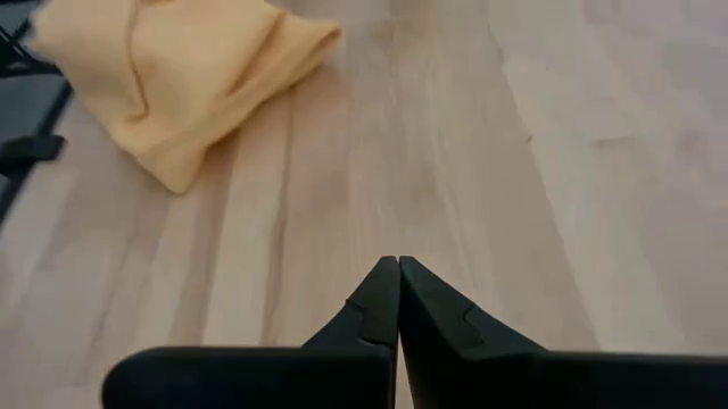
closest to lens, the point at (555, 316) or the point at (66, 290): point at (555, 316)
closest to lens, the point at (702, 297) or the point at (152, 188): point at (702, 297)
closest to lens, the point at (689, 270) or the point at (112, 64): point at (689, 270)
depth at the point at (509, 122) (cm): 28.9
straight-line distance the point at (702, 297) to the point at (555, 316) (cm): 8.4
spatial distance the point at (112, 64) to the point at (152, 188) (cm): 11.2
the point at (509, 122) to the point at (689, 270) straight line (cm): 15.1
